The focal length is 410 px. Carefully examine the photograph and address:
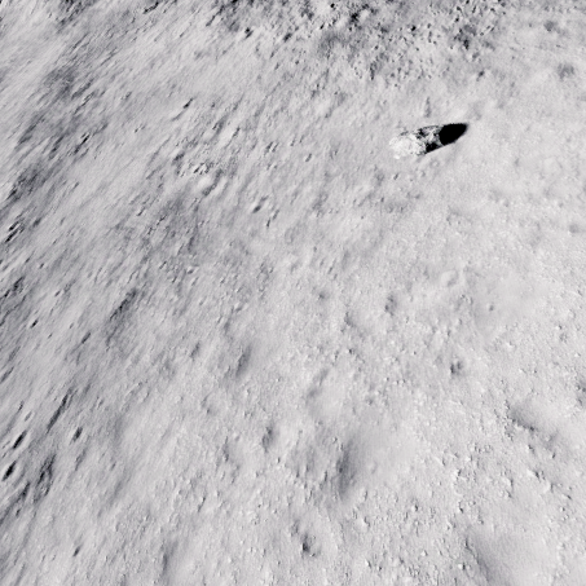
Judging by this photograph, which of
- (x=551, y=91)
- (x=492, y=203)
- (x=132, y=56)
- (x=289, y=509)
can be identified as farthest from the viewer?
(x=132, y=56)

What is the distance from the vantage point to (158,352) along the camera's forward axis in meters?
13.2

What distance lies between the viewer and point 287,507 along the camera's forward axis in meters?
8.12

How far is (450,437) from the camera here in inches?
295

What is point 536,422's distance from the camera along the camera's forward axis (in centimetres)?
703

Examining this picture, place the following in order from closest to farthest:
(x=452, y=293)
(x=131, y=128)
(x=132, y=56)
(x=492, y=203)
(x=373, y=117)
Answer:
1. (x=452, y=293)
2. (x=492, y=203)
3. (x=373, y=117)
4. (x=131, y=128)
5. (x=132, y=56)

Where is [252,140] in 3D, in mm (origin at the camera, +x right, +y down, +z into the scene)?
(-1925, -7352, 19270)

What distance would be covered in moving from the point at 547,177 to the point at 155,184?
17.2 m

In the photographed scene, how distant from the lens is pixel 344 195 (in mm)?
13983

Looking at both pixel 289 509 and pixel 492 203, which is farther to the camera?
pixel 492 203

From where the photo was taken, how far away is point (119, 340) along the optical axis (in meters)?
14.4

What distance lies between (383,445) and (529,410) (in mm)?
2550

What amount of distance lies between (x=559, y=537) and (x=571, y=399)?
2089mm

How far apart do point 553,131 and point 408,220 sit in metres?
4.52

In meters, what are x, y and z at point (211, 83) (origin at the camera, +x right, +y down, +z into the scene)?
(-5.23, -13.48, 25.45)

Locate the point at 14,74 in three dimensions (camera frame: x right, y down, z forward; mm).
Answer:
(-36731, -28948, 51496)

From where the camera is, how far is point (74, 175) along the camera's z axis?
2485 cm

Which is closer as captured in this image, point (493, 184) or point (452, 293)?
point (452, 293)

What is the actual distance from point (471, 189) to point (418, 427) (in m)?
6.87

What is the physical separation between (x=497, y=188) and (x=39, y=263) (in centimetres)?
2012

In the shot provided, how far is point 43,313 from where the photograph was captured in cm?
1719

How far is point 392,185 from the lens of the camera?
13097mm
